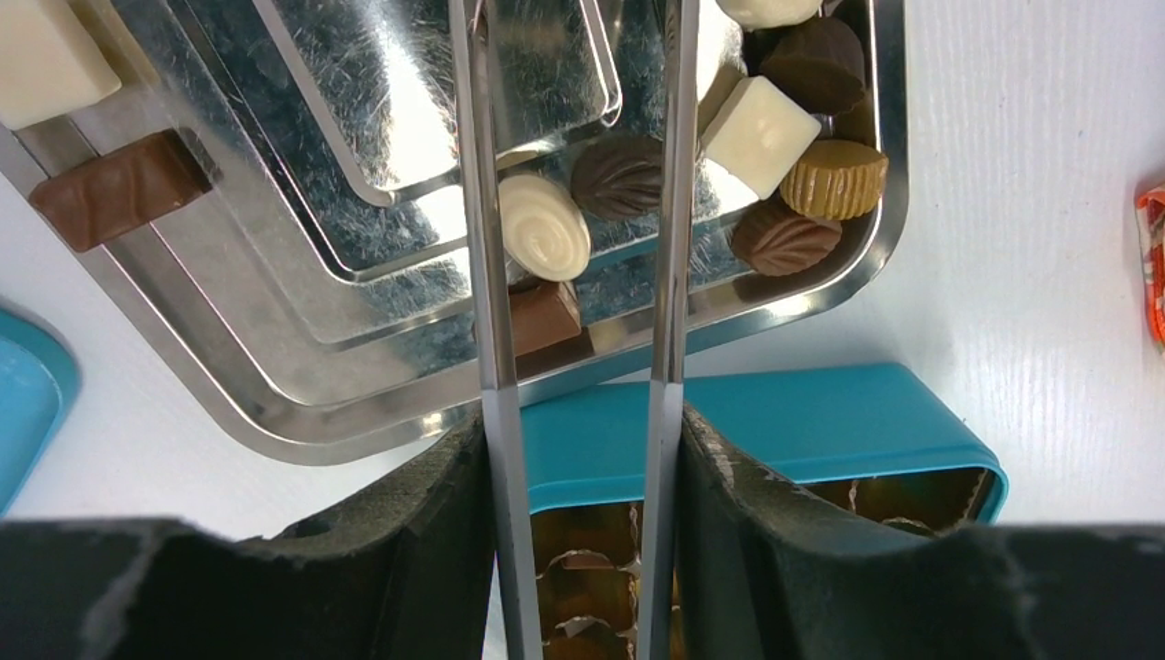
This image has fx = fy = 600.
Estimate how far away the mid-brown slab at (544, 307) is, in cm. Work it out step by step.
Physical span: about 2.3 cm
Edge pixels: (541, 281), (549, 347)
Span in the image = sqrt((549 - 541)^2 + (347 - 281)^2) = 66 px
Depth = focal length * physical span / span in the image = 600 * 2.3 / 66 = 20.9 cm
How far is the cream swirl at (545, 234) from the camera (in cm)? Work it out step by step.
Physical span: about 3.4 cm
Edge pixels: (537, 174), (552, 281)
Span in the image = sqrt((552 - 537)^2 + (281 - 174)^2) = 108 px
Depth = focal length * physical span / span in the image = 600 * 3.4 / 108 = 18.9 cm
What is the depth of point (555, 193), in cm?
19.0
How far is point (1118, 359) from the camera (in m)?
0.26
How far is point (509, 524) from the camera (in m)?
0.12
